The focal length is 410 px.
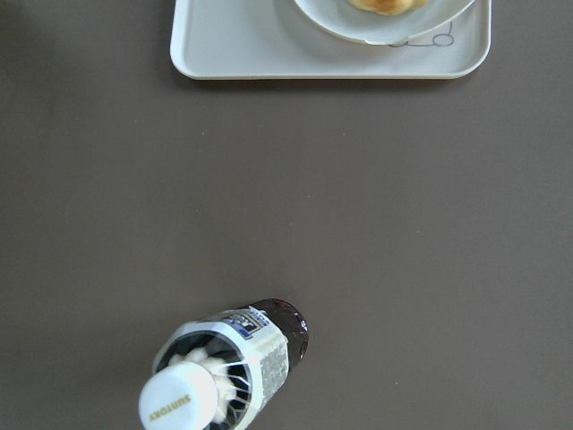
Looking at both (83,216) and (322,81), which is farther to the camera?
(83,216)

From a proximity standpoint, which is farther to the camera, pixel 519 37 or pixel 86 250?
pixel 86 250

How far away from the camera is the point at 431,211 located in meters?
0.366

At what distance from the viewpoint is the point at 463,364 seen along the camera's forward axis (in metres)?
0.345

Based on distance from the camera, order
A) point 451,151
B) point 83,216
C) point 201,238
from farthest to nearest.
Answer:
point 83,216 > point 201,238 > point 451,151

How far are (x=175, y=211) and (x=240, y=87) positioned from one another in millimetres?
140

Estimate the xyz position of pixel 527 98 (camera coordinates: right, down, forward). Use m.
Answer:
(0.212, -0.101, 0.365)

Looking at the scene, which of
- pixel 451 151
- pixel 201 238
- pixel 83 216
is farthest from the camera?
pixel 83 216

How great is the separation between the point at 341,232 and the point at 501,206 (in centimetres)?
13.9

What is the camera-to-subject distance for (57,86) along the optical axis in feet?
1.493

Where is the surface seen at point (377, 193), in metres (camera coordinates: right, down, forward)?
(0.082, -0.019, 0.377)

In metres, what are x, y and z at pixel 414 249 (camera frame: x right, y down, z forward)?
(0.112, 0.032, 0.365)

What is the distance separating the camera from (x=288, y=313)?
0.357 meters

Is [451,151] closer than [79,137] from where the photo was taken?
Yes

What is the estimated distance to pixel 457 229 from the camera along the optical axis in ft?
1.183

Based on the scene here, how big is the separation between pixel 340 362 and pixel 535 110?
0.916 ft

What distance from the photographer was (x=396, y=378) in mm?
352

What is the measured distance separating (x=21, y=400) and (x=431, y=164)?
459 mm

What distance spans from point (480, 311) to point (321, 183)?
0.575ft

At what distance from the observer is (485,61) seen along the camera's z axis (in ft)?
1.232

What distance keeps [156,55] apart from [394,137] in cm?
26.3

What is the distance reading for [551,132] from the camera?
358 millimetres

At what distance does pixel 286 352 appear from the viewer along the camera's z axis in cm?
27.4
